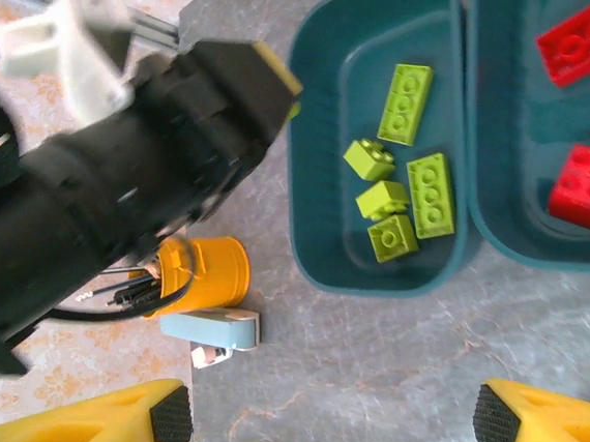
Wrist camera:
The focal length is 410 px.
**Sideways distance, fingertips to the yellow cup seen at (206, 274)? Use inches. Tell me briefly.**
Approximately 5.6 in left.

**How far ahead, along the approach direction, is the yellow cup seen at (206, 274) from the gripper fingers? Use inches. Tell me briefly.**
Approx. 13.2 in.

